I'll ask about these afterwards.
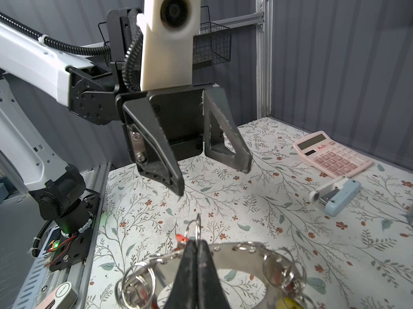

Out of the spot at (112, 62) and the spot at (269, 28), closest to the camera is the spot at (112, 62).
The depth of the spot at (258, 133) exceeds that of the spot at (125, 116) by 55.5 cm.
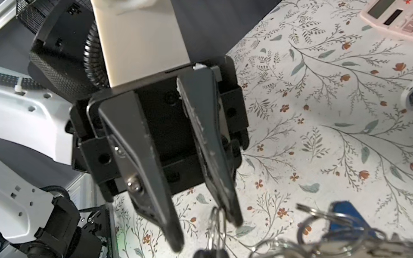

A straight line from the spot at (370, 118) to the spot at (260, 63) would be 28.0 cm long.
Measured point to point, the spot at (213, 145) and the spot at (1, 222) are 41.8 cm apart.
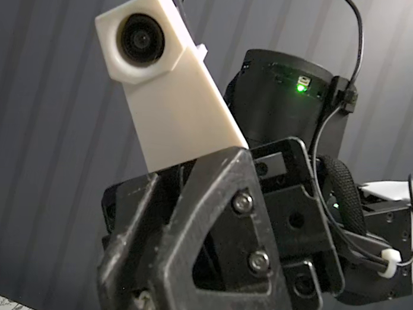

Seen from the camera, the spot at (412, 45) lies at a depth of 65.1 cm.
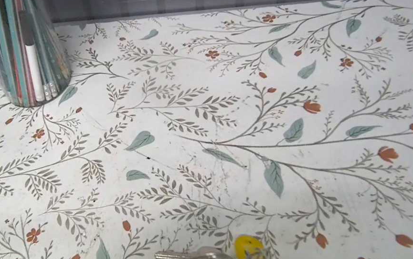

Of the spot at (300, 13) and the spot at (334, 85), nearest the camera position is the spot at (334, 85).
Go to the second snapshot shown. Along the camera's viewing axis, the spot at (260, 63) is 61.7 cm out.
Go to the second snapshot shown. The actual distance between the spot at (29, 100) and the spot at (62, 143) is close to 4.9 cm.
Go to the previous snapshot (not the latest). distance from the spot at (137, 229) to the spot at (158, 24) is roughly 8.6 cm
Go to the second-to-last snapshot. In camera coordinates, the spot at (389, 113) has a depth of 65.8 cm.
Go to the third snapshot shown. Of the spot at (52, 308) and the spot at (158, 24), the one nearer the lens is the spot at (158, 24).
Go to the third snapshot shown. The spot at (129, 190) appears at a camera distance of 16.9 cm.
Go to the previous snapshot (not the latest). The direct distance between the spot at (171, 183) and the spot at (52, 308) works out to 60.3 cm.
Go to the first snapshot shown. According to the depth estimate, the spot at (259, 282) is 28.1 cm from the camera.
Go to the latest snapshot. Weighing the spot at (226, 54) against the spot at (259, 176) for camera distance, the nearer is the spot at (259, 176).
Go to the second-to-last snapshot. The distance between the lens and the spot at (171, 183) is 17.8 cm.
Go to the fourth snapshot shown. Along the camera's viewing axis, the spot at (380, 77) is 37.4 cm out.
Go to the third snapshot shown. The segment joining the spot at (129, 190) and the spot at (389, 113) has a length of 58.3 cm.
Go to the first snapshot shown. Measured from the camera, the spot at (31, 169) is 31.2 cm away.
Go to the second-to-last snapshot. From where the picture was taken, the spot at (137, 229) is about 13.7 cm away.
